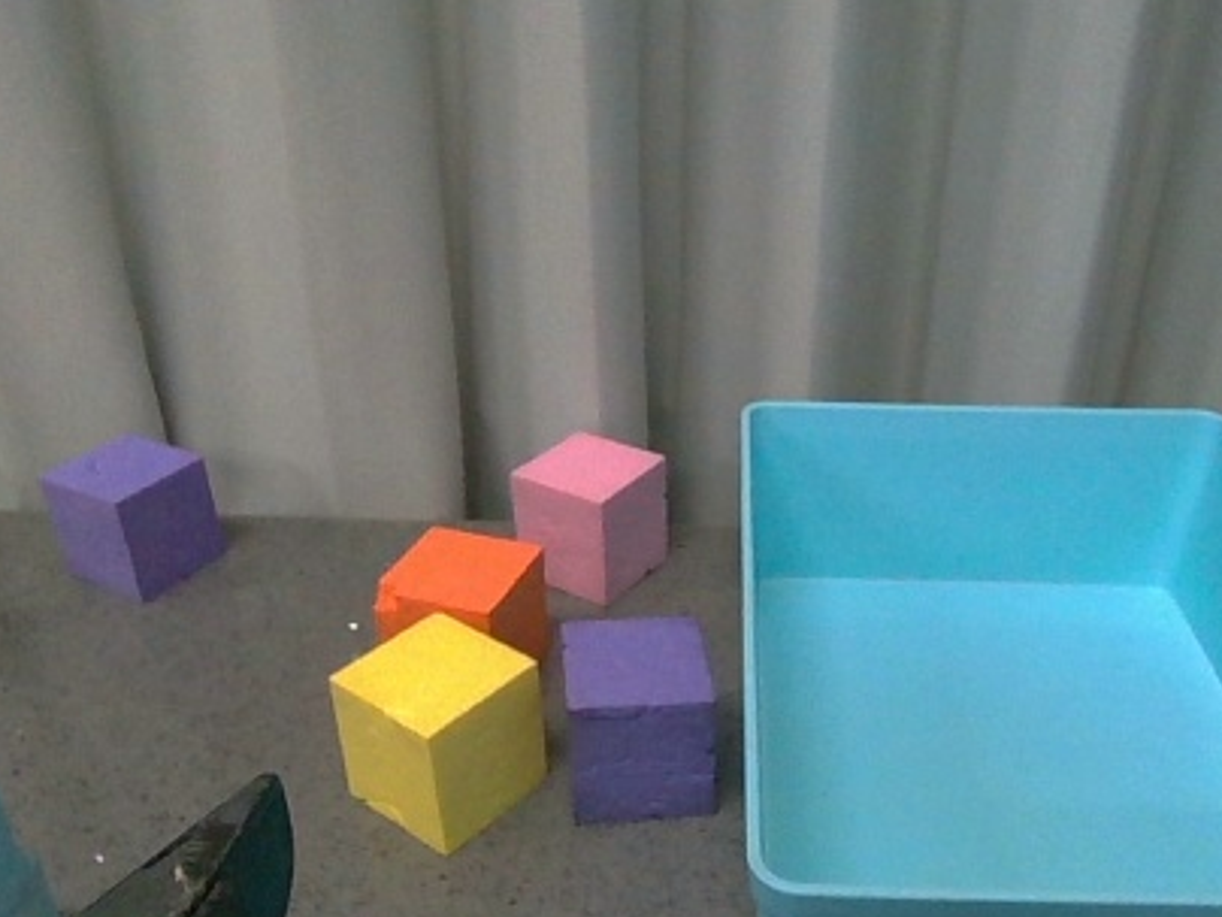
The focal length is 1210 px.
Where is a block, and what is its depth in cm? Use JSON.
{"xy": [437, 712], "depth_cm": 45.4}
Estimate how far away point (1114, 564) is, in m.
0.640
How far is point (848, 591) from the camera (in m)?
0.641
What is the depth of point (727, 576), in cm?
66.2
